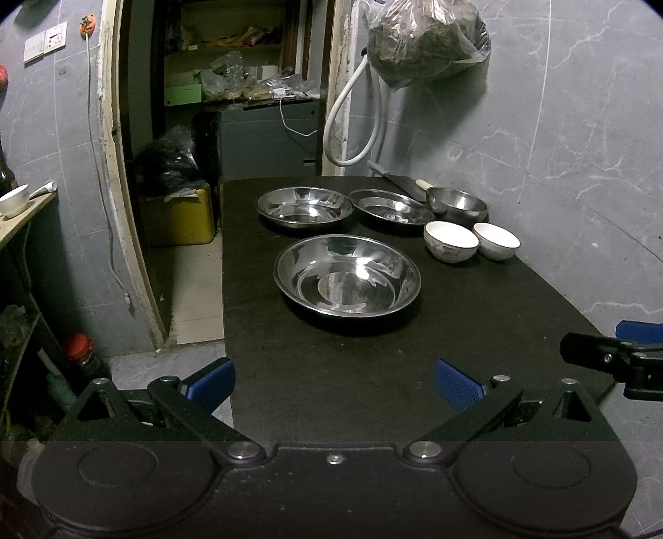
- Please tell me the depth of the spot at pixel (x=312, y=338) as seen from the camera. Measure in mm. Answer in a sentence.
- It's 298 millimetres away.
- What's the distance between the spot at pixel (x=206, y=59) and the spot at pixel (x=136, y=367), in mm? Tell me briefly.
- Approximately 1893 millimetres.
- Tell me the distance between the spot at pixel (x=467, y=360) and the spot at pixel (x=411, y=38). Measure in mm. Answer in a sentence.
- They're about 575 millimetres apart.
